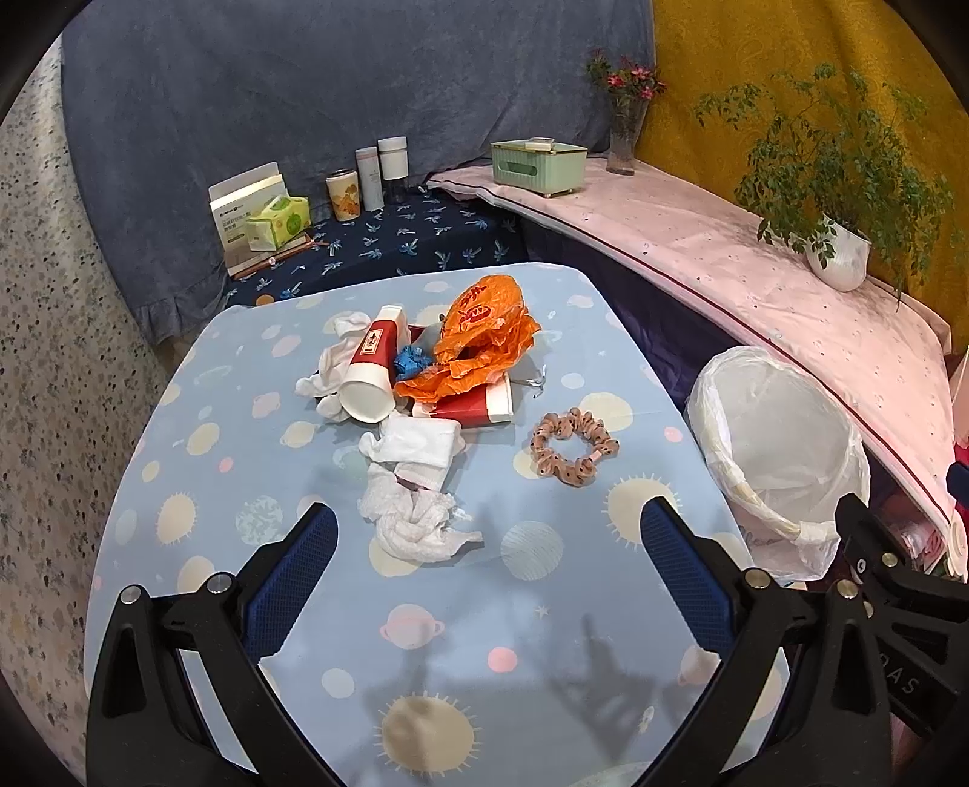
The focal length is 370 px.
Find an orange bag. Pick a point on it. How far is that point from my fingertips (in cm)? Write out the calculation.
Where the fingertips would meet: pixel (485, 490), depth ≈ 13.1 cm
Orange bag: pixel (489, 329), depth ≈ 30.2 cm
Forward = object depth - fingertip depth = 30.2 - 13.1 = 17.1 cm
Right of the fingertips ≈ 0.3 cm
Down from the fingertips ≈ -8.7 cm
Straight-line distance = √(forward² + right² + down²) = √(17.1² + 0.3² + (-8.7)²) = 19.2 cm
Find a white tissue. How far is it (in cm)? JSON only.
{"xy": [412, 520], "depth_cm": 26.0}
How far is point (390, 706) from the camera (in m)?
0.17
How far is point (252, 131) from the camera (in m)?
0.63
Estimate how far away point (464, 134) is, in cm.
93.3
